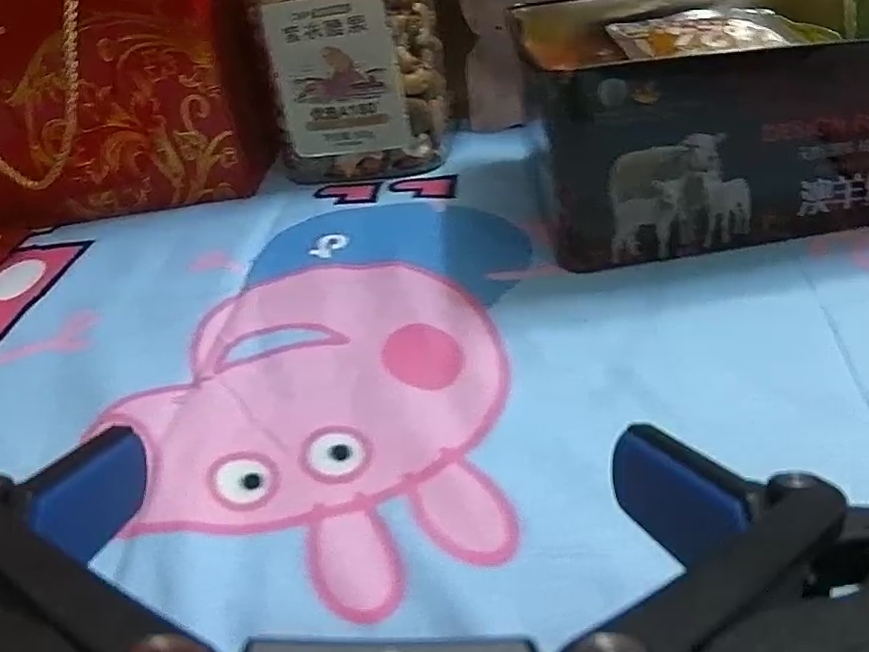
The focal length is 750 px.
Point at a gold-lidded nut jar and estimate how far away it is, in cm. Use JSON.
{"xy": [346, 33], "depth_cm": 36.1}
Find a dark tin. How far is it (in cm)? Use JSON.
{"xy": [752, 131], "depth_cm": 25.7}
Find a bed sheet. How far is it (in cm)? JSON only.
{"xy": [571, 331], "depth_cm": 26.2}
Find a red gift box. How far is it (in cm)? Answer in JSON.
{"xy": [81, 52], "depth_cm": 37.1}
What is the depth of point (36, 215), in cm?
43.3
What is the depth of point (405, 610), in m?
0.181
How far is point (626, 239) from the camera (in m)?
0.283
